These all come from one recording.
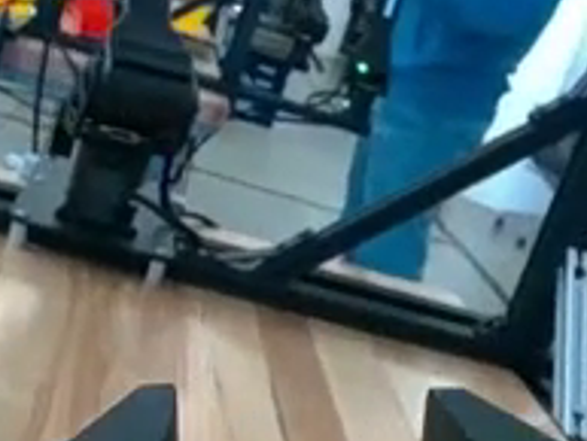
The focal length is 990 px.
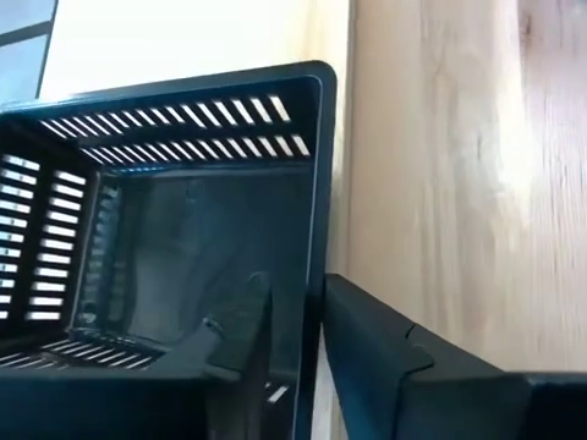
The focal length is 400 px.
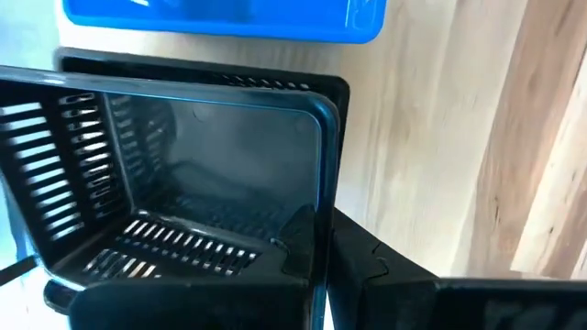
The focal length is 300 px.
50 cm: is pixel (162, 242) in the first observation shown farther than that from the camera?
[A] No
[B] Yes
B
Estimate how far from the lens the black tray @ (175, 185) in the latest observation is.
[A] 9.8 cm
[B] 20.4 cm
B
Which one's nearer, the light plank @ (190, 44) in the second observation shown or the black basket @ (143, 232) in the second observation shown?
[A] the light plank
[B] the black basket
B
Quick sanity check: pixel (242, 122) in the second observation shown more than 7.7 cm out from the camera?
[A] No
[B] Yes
B
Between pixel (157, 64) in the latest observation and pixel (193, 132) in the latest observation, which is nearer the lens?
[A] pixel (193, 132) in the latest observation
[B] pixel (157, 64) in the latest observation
B
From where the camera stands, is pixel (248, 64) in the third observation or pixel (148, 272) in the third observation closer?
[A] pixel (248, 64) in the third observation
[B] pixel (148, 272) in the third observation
B
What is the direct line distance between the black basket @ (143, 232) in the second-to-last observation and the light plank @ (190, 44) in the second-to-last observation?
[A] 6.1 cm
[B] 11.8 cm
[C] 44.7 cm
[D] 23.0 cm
B
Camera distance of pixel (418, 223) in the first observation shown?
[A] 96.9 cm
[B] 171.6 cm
A
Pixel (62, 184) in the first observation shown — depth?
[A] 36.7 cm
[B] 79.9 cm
B
